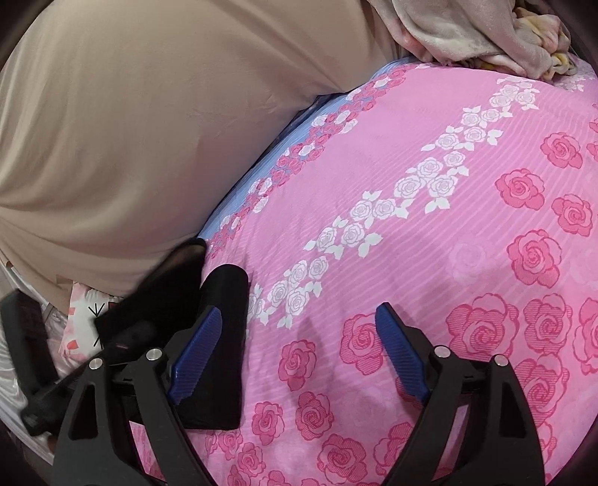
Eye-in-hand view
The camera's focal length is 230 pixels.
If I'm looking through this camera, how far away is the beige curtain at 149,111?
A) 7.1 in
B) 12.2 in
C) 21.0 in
B
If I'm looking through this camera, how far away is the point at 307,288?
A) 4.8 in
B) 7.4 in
B
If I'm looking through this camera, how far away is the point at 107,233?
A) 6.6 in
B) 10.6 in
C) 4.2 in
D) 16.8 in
D
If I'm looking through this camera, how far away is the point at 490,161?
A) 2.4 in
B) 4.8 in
B
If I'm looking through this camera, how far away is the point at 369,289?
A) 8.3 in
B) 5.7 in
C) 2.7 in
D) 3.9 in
B
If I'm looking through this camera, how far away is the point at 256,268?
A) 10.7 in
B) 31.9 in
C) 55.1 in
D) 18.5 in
A
